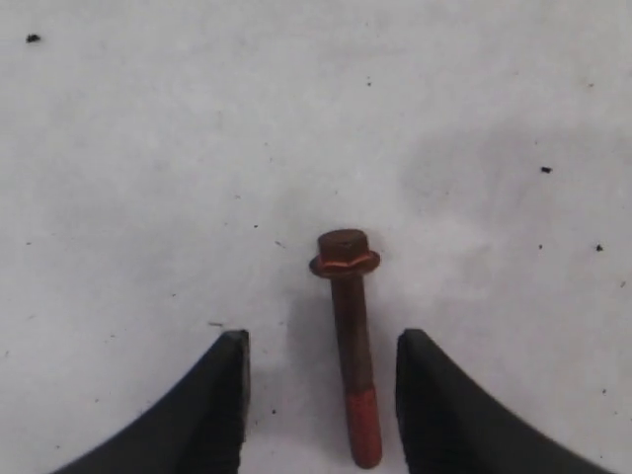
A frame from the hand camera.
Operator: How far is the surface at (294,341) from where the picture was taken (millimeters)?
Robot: Roughly 155 mm.
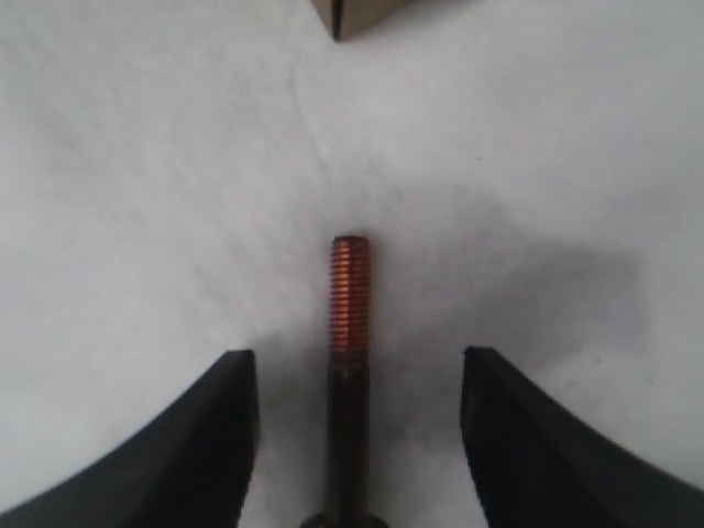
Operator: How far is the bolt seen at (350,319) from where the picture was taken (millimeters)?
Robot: Roughly 131 mm.
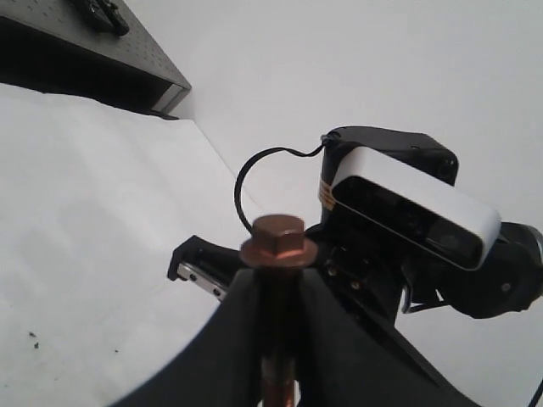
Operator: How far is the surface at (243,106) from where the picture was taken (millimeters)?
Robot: Roughly 866 mm.
